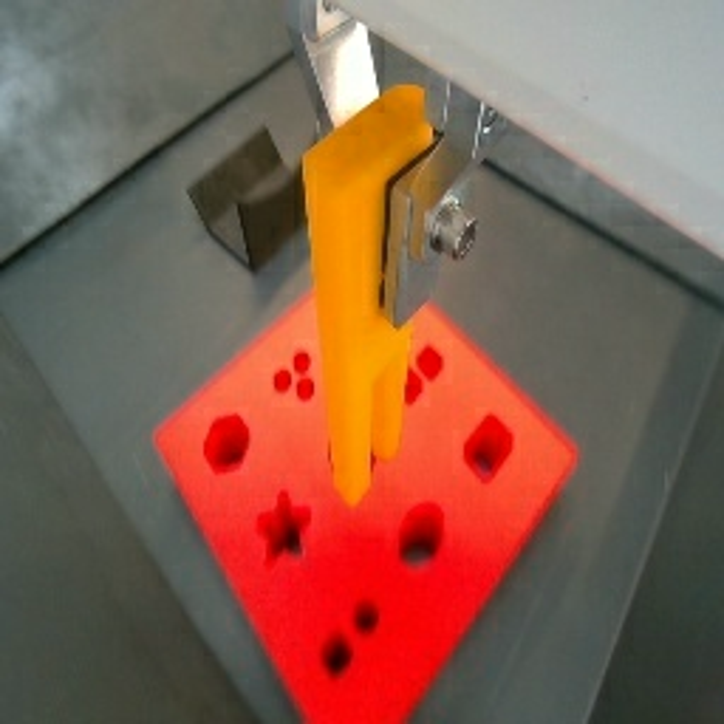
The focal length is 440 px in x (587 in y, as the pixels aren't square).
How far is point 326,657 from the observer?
10.87 inches

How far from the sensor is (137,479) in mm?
378

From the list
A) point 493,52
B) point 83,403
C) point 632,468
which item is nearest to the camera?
point 493,52

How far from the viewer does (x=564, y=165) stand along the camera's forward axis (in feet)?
1.67

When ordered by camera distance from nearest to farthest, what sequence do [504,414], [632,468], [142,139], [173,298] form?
[504,414]
[632,468]
[173,298]
[142,139]

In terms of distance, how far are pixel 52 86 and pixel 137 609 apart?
47.9cm

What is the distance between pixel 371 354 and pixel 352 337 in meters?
0.02

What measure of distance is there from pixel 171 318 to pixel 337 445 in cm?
33.3

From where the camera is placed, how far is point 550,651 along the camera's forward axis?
310mm

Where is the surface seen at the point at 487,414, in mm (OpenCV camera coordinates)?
(103, 29, 340)

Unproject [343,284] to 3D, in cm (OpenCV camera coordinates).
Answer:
(-0.3, -1.8, 13.0)

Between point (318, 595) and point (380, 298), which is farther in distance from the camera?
point (318, 595)

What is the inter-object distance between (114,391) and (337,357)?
349 millimetres

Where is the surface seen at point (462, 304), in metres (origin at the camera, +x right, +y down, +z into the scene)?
(0.112, -0.047, 0.456)

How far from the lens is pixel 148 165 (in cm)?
57.4

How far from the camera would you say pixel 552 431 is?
33.2cm

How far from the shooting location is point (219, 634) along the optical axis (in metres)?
0.32

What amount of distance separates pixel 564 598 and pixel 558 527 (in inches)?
1.62

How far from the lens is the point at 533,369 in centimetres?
41.8

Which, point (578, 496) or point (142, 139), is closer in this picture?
point (578, 496)

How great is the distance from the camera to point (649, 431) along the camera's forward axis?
1.266 ft

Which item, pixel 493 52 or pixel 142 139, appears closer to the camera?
pixel 493 52

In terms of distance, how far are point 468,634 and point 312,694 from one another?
121 millimetres
